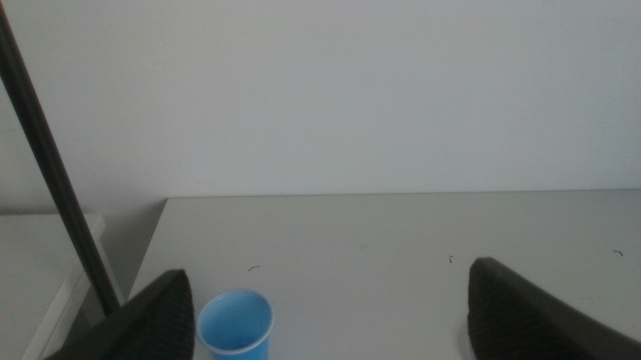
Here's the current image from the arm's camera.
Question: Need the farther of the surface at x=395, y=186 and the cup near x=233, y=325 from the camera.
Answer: The surface at x=395, y=186 is farther.

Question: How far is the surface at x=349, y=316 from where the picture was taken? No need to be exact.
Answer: About 51cm from the camera.

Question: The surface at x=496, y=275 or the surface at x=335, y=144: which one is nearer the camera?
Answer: The surface at x=496, y=275.

